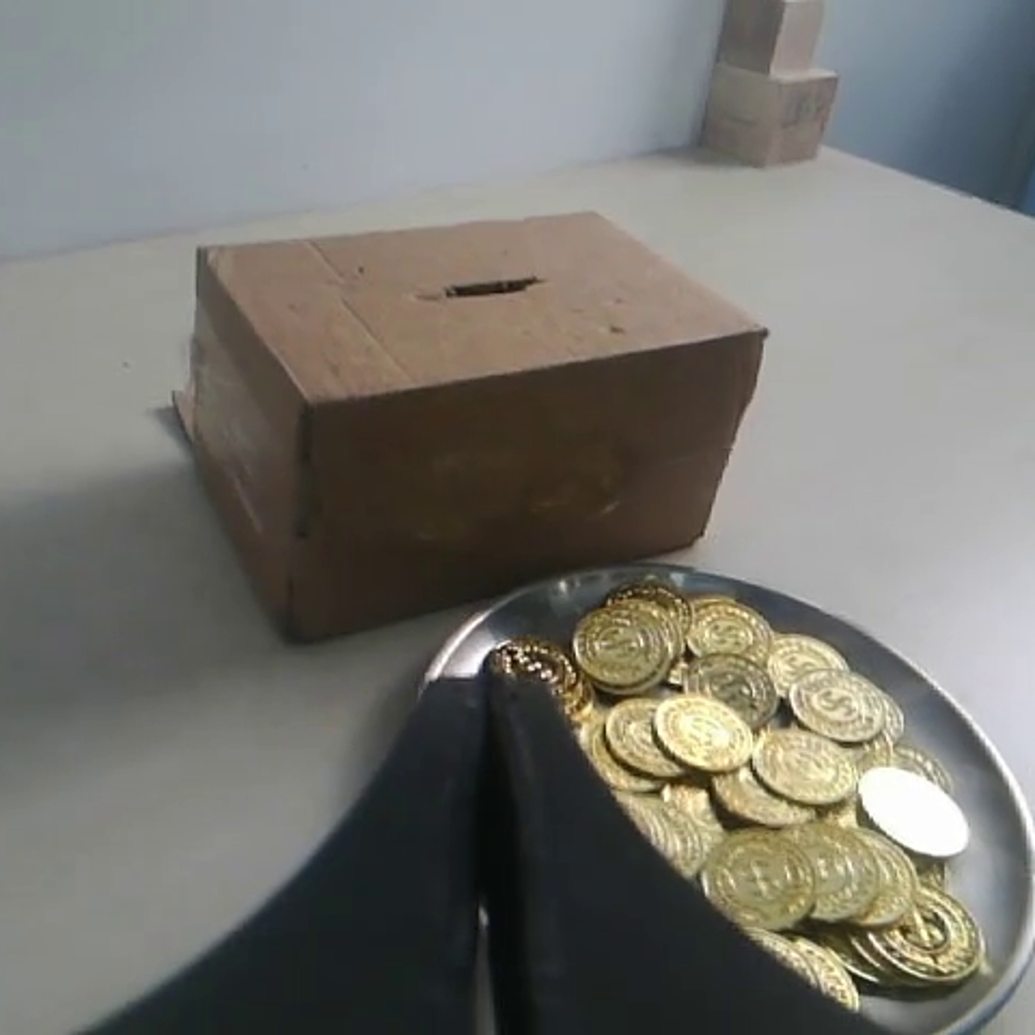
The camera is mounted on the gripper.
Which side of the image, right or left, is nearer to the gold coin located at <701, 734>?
right
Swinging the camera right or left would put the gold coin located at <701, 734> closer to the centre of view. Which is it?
right
